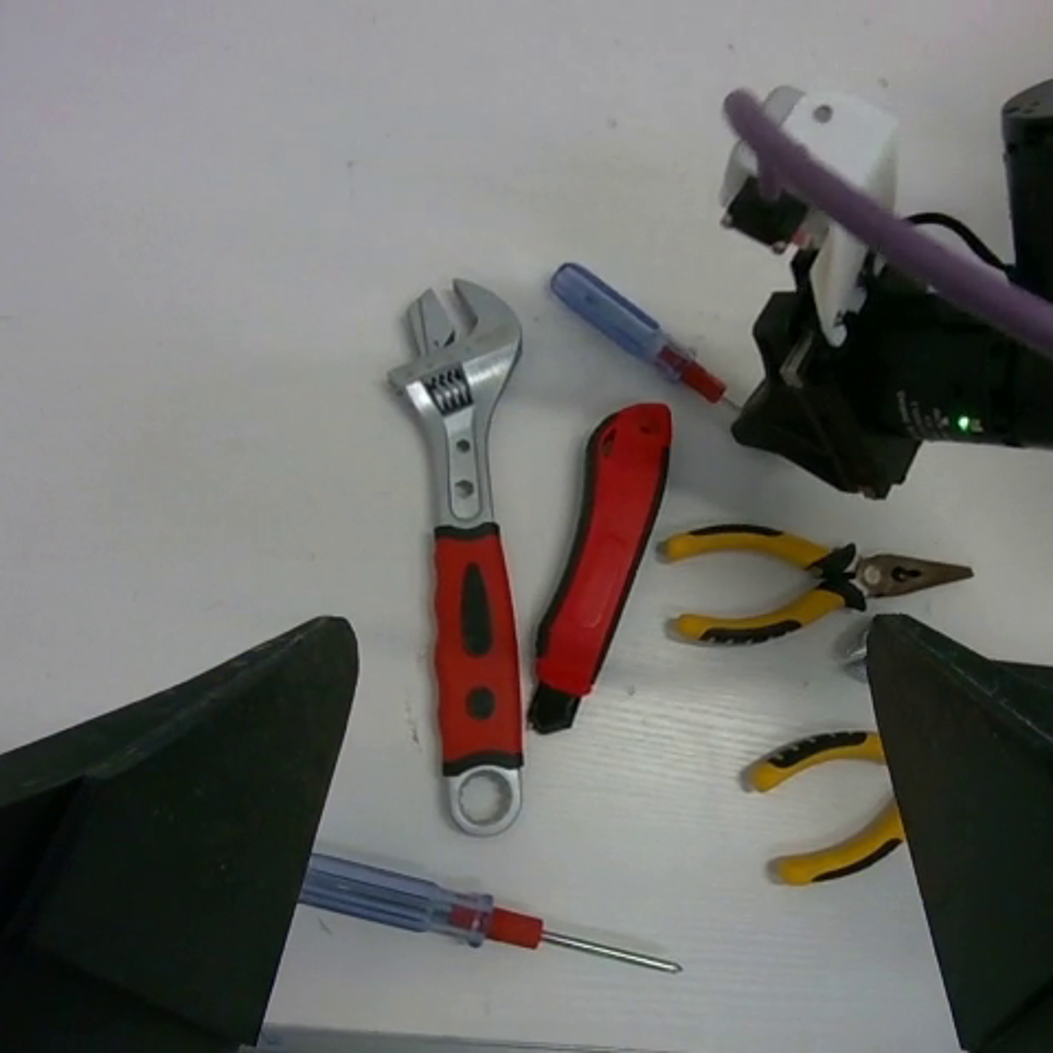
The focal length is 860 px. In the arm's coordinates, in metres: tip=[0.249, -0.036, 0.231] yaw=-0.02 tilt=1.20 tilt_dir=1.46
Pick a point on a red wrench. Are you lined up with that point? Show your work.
Red wrench: at (466, 571)
Where the gripper would land, going straight down: (512, 734)
Offset right in the picture ≈ -0.022 m
Offset up in the picture ≈ 0.069 m
Picture right, in the arm's axes = (cos(yaw), sin(yaw)) = (cos(-0.02), sin(-0.02)) = (1.000, -0.020)
Picture up, in the arm's axes = (-sin(yaw), cos(yaw)) = (0.020, 1.000)
Move = offset right × picture right + offset up × picture up = -0.022 × (1.000, -0.020) + 0.069 × (0.020, 1.000) = (-0.021, 0.069) m
Target = tip + move = (0.249, -0.036) + (-0.021, 0.069) = (0.228, 0.033) m
Distance to move = √((-0.021)² + 0.069²) = 0.072 m
Lined up (within 0.02 m)? 0.072 ≥ 0.02, so no
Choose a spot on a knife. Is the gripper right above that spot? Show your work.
Knife: at (604, 551)
Where the gripper would land, going straight down: (512, 734)
Offset right in the picture ≈ 0.037 m
Offset up in the picture ≈ 0.080 m
Picture right, in the arm's axes = (cos(yaw), sin(yaw)) = (cos(-0.02), sin(-0.02)) = (1.000, -0.020)
Picture up, in the arm's axes = (-sin(yaw), cos(yaw)) = (0.020, 1.000)
Move = offset right × picture right + offset up × picture up = 0.037 × (1.000, -0.020) + 0.080 × (0.020, 1.000) = (0.039, 0.079) m
Target = tip + move = (0.249, -0.036) + (0.039, 0.079) = (0.288, 0.043) m
Distance to move = √(0.039² + 0.079²) = 0.088 m
Lined up (within 0.02 m)? 0.088 ≥ 0.02, so no
